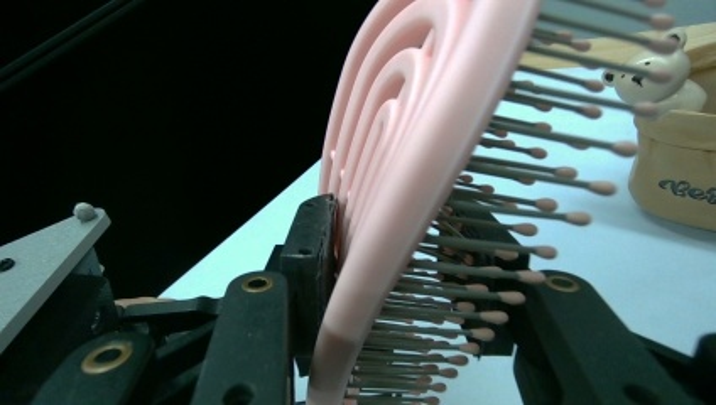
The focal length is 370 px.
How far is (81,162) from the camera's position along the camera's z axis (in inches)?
37.60

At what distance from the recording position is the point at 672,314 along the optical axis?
177mm

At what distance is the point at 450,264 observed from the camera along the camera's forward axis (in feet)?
0.24

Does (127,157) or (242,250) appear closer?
(242,250)

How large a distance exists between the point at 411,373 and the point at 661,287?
178mm

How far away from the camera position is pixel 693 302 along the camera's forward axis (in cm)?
17.7

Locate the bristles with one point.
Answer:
[541,203]

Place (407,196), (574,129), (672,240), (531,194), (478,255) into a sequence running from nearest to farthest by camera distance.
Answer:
(407,196)
(478,255)
(672,240)
(531,194)
(574,129)

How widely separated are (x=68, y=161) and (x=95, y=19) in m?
0.36

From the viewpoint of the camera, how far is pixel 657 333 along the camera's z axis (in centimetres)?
17.5

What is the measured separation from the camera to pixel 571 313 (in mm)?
63

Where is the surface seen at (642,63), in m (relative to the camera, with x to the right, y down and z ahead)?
(0.130, -0.064, 0.166)

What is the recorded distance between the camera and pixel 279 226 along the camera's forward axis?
44.7 centimetres

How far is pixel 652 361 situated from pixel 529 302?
0.02 metres

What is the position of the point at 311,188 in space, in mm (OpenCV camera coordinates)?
(-60, -18, 482)

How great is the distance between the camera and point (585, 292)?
69 millimetres

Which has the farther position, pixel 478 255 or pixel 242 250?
pixel 242 250

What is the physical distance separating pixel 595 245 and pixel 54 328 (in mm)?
264
